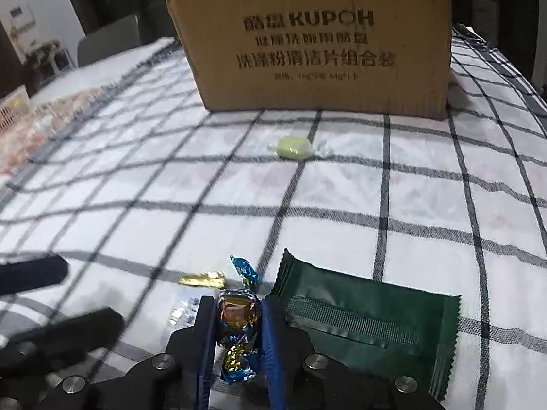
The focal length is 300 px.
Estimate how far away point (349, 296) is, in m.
0.13
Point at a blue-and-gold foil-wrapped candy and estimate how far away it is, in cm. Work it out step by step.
Position in the image: (238, 309)
Opposite edges: (238, 343), (239, 289)
Size in the image = √((239 − 238)² + (343 − 289)²) = 54 px
Real size ≈ 2.3 cm
Distance from the camera = focal length × real size / size in the image = 300 × 2.3 / 54 = 12.8 cm
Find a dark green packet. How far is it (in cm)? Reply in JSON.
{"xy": [389, 331], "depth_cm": 11.7}
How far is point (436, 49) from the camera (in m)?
0.16
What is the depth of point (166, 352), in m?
0.09
